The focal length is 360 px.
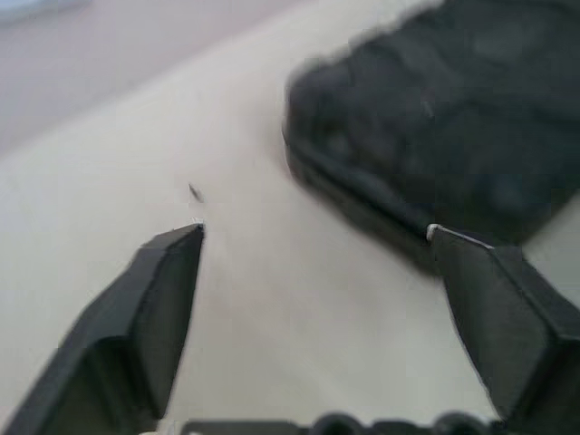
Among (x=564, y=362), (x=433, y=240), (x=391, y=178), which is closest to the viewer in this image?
(x=564, y=362)

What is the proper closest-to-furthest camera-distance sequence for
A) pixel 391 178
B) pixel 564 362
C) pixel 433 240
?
pixel 564 362, pixel 433 240, pixel 391 178

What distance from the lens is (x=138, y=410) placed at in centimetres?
6.9

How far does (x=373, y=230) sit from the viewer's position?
0.184 m

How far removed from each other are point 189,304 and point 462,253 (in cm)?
6.7

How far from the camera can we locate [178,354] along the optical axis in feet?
0.259

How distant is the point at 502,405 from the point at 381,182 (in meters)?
0.119

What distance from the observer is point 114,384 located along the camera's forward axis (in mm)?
63

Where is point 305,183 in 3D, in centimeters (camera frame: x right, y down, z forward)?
(1.0, -2.0, 20.8)

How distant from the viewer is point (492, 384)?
0.072 m

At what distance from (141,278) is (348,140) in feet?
0.465

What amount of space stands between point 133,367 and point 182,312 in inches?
0.74

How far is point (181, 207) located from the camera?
0.205 m

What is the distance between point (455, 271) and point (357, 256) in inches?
3.72

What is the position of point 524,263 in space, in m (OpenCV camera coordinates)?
(0.047, 0.009, 0.072)

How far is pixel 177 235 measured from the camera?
0.294 feet

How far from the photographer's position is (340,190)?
18.6 centimetres

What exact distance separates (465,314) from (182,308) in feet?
0.214

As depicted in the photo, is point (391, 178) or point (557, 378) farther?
point (391, 178)

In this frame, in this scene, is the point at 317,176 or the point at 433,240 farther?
the point at 317,176

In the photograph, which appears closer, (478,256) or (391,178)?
(478,256)

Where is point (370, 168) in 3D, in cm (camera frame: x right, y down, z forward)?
(4.0, -2.5, 17.9)

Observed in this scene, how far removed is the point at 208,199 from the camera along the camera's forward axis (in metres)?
0.207
